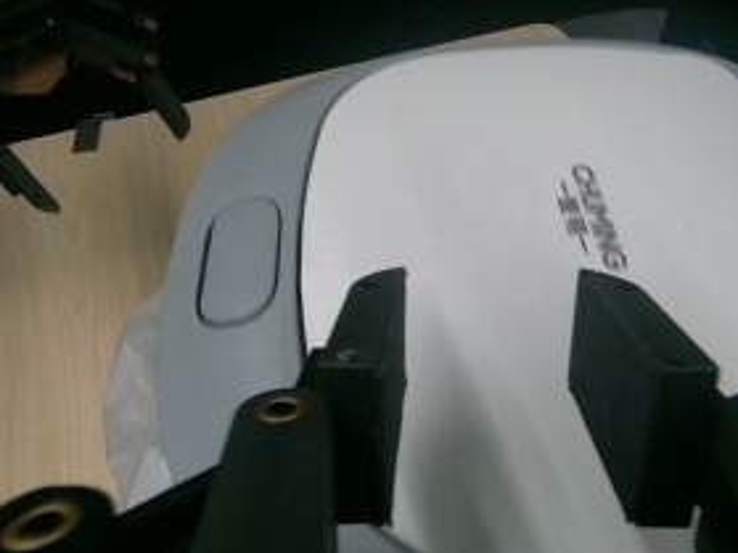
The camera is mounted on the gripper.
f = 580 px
<question>What's the z-distance of the spot at pixel (617, 205) from the camera in cm?</question>
<answer>15.4 centimeters</answer>
<question>Find the distance between the spot at pixel (488, 485) and the camera. In cm, please.</question>
<answer>11.5 centimeters</answer>
<question>Say which is nearer to the lens: the spot at pixel (485, 437) or the spot at pixel (350, 205).</question>
<answer>the spot at pixel (485, 437)</answer>
